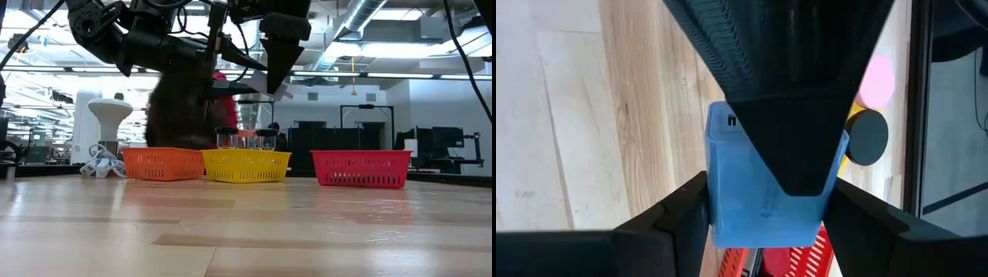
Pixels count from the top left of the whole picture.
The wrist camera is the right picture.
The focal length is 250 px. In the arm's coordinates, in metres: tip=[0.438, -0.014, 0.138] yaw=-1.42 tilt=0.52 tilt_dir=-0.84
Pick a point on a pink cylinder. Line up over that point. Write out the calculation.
Pink cylinder: pixel (876, 80)
Where the gripper would land: (767, 183)
Error right in the image ≈ 0.124 m
Error up in the image ≈ 0.059 m
Image right, in the arm's axes = (cos(yaw), sin(yaw)) = (cos(-1.42), sin(-1.42)) = (0.150, -0.989)
Image up, in the arm's axes = (-sin(yaw), cos(yaw)) = (0.989, 0.150)
Move = error right × image right + error up × image up = 0.124 × (0.150, -0.989) + 0.059 × (0.989, 0.150) = (0.077, -0.114) m
Target = tip + move = (0.438, -0.014) + (0.077, -0.114) = (0.515, -0.128) m
Length of the move = √(0.077² + (-0.114)²) = 0.138 m
Lined up to begin with (within 0.02 m)? 0.138 ≥ 0.02, so no
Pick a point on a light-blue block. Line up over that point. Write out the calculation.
Light-blue block: pixel (760, 196)
Where the gripper would land: (767, 183)
Error right in the image ≈ -0.016 m
Error up in the image ≈ 0.002 m
Image right, in the arm's axes = (cos(yaw), sin(yaw)) = (cos(-1.42), sin(-1.42)) = (0.150, -0.989)
Image up, in the arm's axes = (-sin(yaw), cos(yaw)) = (0.989, 0.150)
Move = error right × image right + error up × image up = -0.016 × (0.150, -0.989) + 0.002 × (0.989, 0.150) = (0.000, 0.016) m
Target = tip + move = (0.438, -0.014) + (0.000, 0.016) = (0.438, 0.002) m
Length of the move = √(0.000² + 0.016²) = 0.016 m
Lined up to begin with (within 0.02 m)? 0.016 < 0.02, so yes
